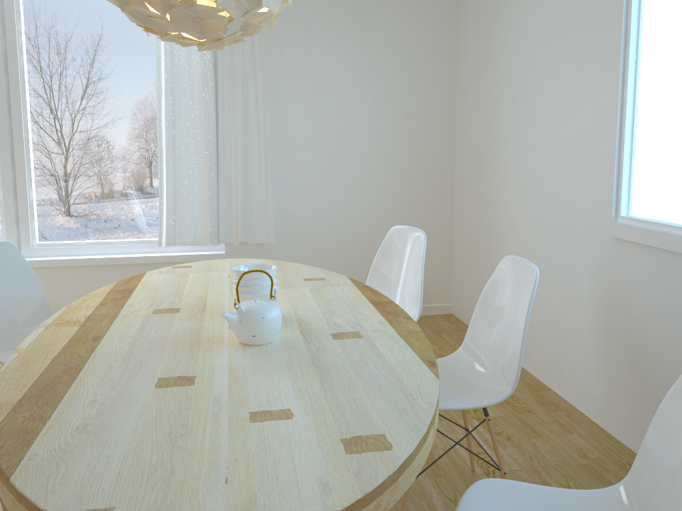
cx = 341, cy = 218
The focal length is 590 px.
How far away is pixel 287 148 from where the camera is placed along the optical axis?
416cm

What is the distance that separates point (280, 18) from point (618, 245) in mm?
2659

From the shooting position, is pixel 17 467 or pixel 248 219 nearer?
pixel 17 467

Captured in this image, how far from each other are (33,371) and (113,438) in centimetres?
48

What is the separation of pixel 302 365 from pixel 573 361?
1910 millimetres

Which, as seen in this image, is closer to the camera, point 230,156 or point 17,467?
point 17,467

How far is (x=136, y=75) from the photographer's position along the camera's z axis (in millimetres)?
4010

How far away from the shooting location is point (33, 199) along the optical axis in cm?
398

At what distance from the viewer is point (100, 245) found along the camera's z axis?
409 centimetres

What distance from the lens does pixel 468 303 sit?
13.8 ft

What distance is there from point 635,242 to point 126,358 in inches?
79.5

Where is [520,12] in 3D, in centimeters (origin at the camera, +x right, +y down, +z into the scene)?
(102, -118, 336)

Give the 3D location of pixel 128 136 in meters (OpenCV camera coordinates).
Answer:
(-1.46, -0.56, 4.05)

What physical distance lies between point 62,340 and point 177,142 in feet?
7.81

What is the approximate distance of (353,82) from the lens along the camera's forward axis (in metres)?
4.19

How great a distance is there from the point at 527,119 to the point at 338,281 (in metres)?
1.59

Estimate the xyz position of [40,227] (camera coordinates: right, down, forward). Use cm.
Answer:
(-204, 7, 402)

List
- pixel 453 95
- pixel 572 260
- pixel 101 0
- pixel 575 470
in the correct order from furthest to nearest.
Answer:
1. pixel 453 95
2. pixel 101 0
3. pixel 572 260
4. pixel 575 470

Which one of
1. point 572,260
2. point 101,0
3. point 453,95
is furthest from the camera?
point 453,95

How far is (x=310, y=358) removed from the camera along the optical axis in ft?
5.18

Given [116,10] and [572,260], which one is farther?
[116,10]

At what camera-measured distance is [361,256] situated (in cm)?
436

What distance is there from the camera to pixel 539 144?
319cm
